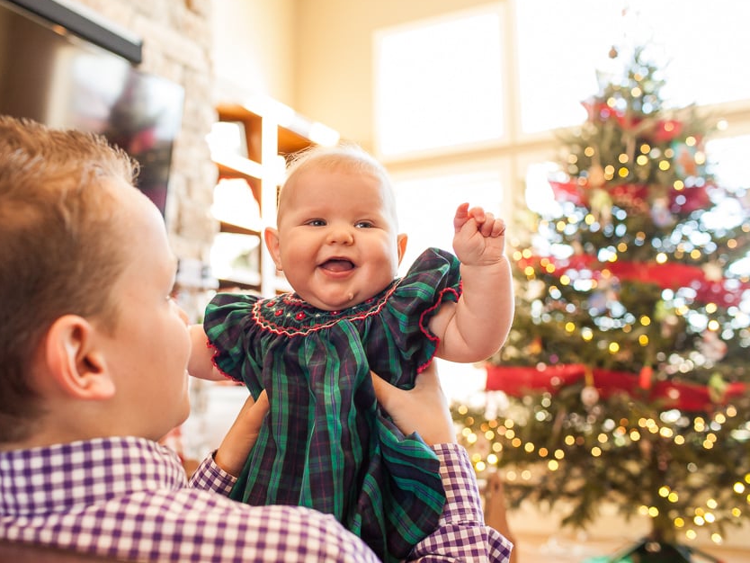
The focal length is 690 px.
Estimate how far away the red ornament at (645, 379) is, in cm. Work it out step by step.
Endpoints: (646, 365), (644, 390)
Real size ≈ 10.7 cm
Apparent size = √((646 − 644)² + (390 − 365)²) = 25 px
Distance = focal length × real size ÷ apparent size = 690 × 10.7 ÷ 25 = 295.3 cm
